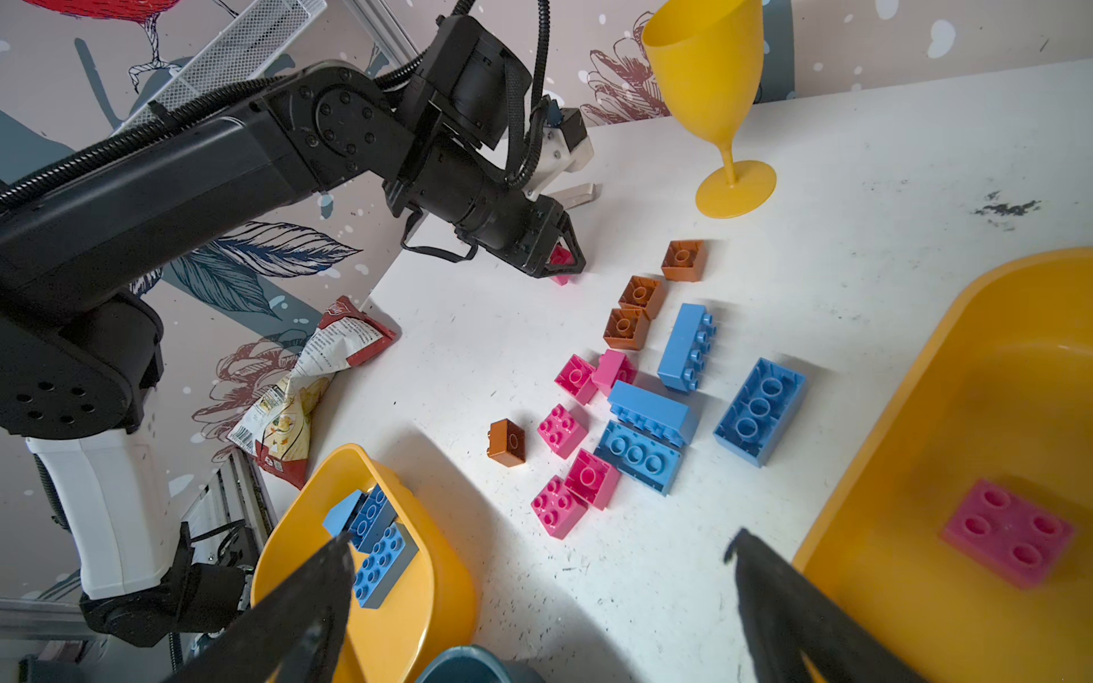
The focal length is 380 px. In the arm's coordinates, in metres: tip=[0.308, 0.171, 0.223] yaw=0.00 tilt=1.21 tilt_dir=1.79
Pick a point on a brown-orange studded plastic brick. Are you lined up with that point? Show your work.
Brown-orange studded plastic brick: at (685, 259)
Going straight down, the gripper lands at: (712, 622)
Error right in the picture ≈ 0.053 m (measured in the arm's xy plane; from this camera angle, the point appears left of the landing spot)
Error up in the picture ≈ 0.255 m
Picture right, in the arm's axes = (cos(yaw), sin(yaw)) = (cos(0.00), sin(0.00)) = (1.000, 0.000)
Picture up, in the arm's axes = (-sin(yaw), cos(yaw)) = (0.000, 1.000)
Move = error right × picture right + error up × picture up = 0.053 × (1.000, 0.000) + 0.255 × (0.000, 1.000) = (0.053, 0.255) m
Goal = tip + move = (0.308, 0.171) + (0.053, 0.255) = (0.361, 0.426) m
Distance to move = √(0.053² + 0.255²) = 0.260 m
Lined up (within 0.02 m)? 0.260 ≥ 0.02, so no
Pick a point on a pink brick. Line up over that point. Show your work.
Pink brick: at (999, 530)
Going straight down, the gripper lands at: (712, 622)
Error right in the picture ≈ 0.144 m
Error up in the picture ≈ 0.025 m
Picture right, in the arm's axes = (cos(yaw), sin(yaw)) = (cos(0.00), sin(0.00)) = (1.000, 0.000)
Picture up, in the arm's axes = (-sin(yaw), cos(yaw)) = (0.000, 1.000)
Move = error right × picture right + error up × picture up = 0.144 × (1.000, 0.000) + 0.025 × (0.000, 1.000) = (0.144, 0.025) m
Goal = tip + move = (0.308, 0.171) + (0.144, 0.025) = (0.452, 0.196) m
Distance to move = √(0.144² + 0.025²) = 0.146 m
Lined up before moving (within 0.02 m)? 0.146 ≥ 0.02, so no
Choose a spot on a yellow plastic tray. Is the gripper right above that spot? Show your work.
Yellow plastic tray: at (396, 636)
Going straight down, the gripper lands at: (712, 622)
Error right in the picture ≈ -0.272 m
Error up in the picture ≈ 0.003 m
Picture right, in the arm's axes = (cos(yaw), sin(yaw)) = (cos(0.00), sin(0.00)) = (1.000, 0.000)
Picture up, in the arm's axes = (-sin(yaw), cos(yaw)) = (0.000, 1.000)
Move = error right × picture right + error up × picture up = -0.272 × (1.000, 0.000) + 0.003 × (0.000, 1.000) = (-0.272, 0.003) m
Goal = tip + move = (0.308, 0.171) + (-0.272, 0.003) = (0.036, 0.174) m
Distance to move = √((-0.272)² + 0.003²) = 0.272 m
Lined up (within 0.02 m)? 0.272 ≥ 0.02, so no
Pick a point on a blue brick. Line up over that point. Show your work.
Blue brick: at (749, 430)
Going straight down, the gripper lands at: (712, 622)
Error right in the picture ≈ 0.056 m
Error up in the picture ≈ 0.100 m
Picture right, in the arm's axes = (cos(yaw), sin(yaw)) = (cos(0.00), sin(0.00)) = (1.000, 0.000)
Picture up, in the arm's axes = (-sin(yaw), cos(yaw)) = (0.000, 1.000)
Move = error right × picture right + error up × picture up = 0.056 × (1.000, 0.000) + 0.100 × (0.000, 1.000) = (0.056, 0.100) m
Goal = tip + move = (0.308, 0.171) + (0.056, 0.100) = (0.364, 0.271) m
Distance to move = √(0.056² + 0.100²) = 0.115 m
Lined up before moving (within 0.02 m)? 0.115 ≥ 0.02, so no
